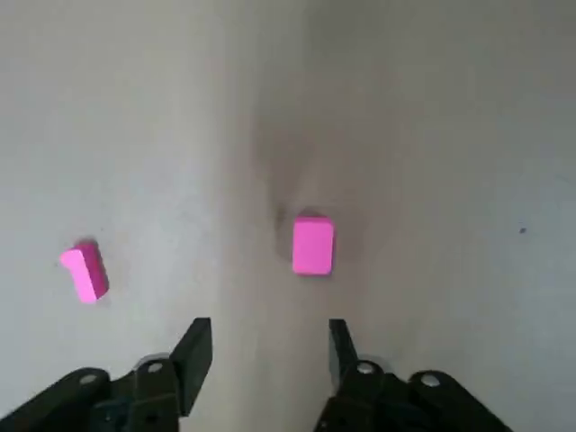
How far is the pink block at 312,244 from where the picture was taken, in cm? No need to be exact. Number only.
21
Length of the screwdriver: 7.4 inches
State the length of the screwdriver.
7.4 inches
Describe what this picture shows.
Two bright pink blocks lie apart on a plain pale surface, with the black jaws of a gripper reaching in from the bottom edge.
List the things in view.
Two pink blocks, a pale surface and two black gripper jaws.
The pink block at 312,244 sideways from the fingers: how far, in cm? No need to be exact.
2 right
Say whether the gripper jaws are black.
Yes, the gripper jaws are black.
